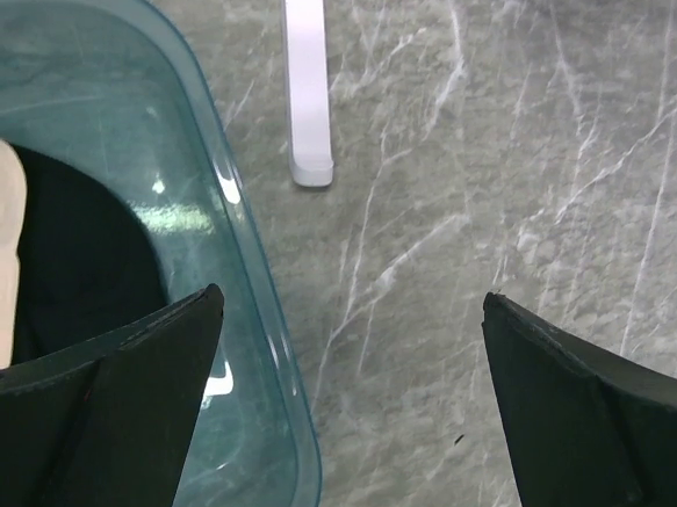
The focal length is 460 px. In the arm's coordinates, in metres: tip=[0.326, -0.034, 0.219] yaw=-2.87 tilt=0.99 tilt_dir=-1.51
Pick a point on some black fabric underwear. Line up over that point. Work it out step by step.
Black fabric underwear: at (81, 256)
Going straight down, the gripper lands at: (280, 288)
Gap right in the picture ≈ -0.130 m
Gap up in the picture ≈ 0.019 m
Picture right, in the arm's axes = (cos(yaw), sin(yaw)) = (cos(-2.87), sin(-2.87)) = (-0.963, -0.268)
Picture up, in the arm's axes = (-sin(yaw), cos(yaw)) = (0.268, -0.963)
Move = gap right × picture right + gap up × picture up = -0.130 × (-0.963, -0.268) + 0.019 × (0.268, -0.963) = (0.130, 0.017) m
Goal = tip + move = (0.326, -0.034) + (0.130, 0.017) = (0.456, -0.017) m
Length of the move = √(0.130² + 0.017²) = 0.131 m
Lined up before moving (within 0.02 m)? 0.131 ≥ 0.02, so no
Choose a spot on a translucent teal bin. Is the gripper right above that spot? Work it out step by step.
Translucent teal bin: at (258, 272)
Going straight down, the gripper lands at: (280, 288)
Gap right in the picture ≈ -0.023 m
Gap up in the picture ≈ 0.011 m
Picture right, in the arm's axes = (cos(yaw), sin(yaw)) = (cos(-2.87), sin(-2.87)) = (-0.963, -0.268)
Picture up, in the arm's axes = (-sin(yaw), cos(yaw)) = (0.268, -0.963)
Move = gap right × picture right + gap up × picture up = -0.023 × (-0.963, -0.268) + 0.011 × (0.268, -0.963) = (0.025, -0.004) m
Goal = tip + move = (0.326, -0.034) + (0.025, -0.004) = (0.351, -0.038) m
Length of the move = √(0.025² + (-0.004)²) = 0.025 m
Lined up (within 0.02 m)? 0.025 ≥ 0.02, so no
